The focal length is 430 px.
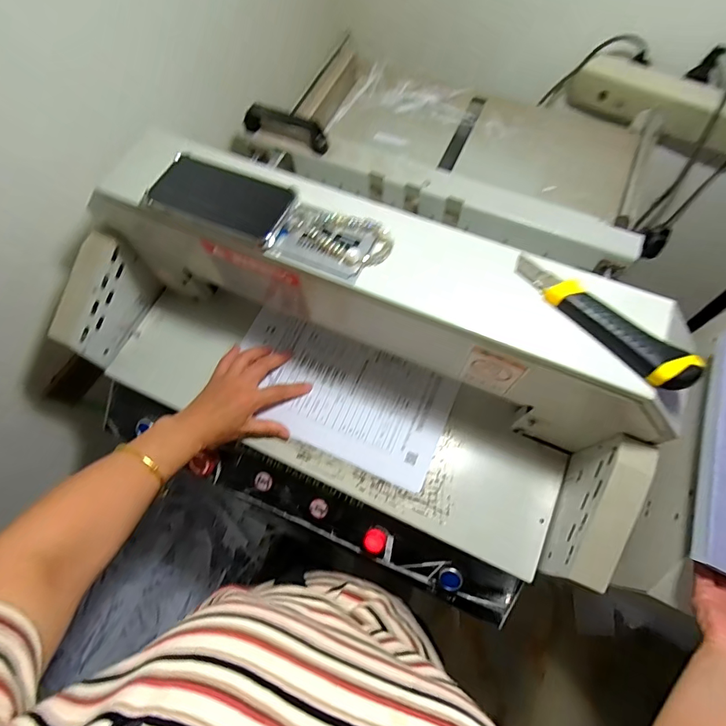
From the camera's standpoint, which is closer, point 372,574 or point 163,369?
point 163,369

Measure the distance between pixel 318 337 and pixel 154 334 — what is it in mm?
239

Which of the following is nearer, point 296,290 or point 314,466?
point 314,466

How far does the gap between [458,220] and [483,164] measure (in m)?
0.159

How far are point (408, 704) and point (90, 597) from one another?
98.8cm

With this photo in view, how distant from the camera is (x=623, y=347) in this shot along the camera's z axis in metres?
0.358

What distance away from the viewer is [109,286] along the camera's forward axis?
548 millimetres

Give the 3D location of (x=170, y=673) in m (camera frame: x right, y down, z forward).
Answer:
(-0.097, 0.157, 0.216)

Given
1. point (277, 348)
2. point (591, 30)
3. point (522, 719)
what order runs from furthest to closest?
point (522, 719) > point (591, 30) > point (277, 348)

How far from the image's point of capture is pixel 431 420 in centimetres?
54.6

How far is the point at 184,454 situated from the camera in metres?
0.469

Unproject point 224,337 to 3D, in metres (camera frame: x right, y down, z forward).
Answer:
(-0.208, -0.038, 0.640)

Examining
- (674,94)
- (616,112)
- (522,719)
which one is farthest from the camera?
(522,719)

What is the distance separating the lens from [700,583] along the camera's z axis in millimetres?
448

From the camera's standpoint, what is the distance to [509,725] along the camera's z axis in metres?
1.097

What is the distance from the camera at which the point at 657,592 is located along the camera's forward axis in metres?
0.526

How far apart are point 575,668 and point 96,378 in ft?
4.532

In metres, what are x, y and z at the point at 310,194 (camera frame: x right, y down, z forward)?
(-0.055, -0.174, 0.440)

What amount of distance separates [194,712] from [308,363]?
41.5cm

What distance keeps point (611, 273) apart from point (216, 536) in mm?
1086

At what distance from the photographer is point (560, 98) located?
32.74 inches

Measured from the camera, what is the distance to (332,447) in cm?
53.8

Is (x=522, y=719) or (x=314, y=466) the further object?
(x=522, y=719)
